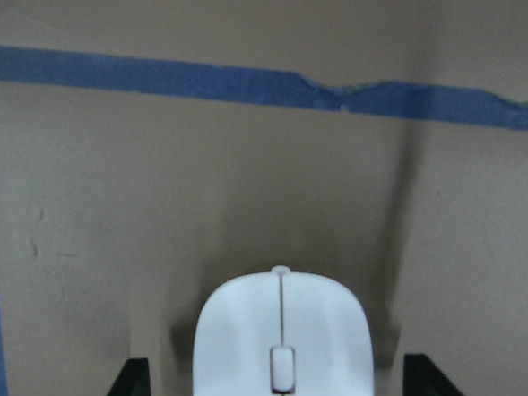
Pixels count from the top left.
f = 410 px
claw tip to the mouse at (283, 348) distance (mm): 39
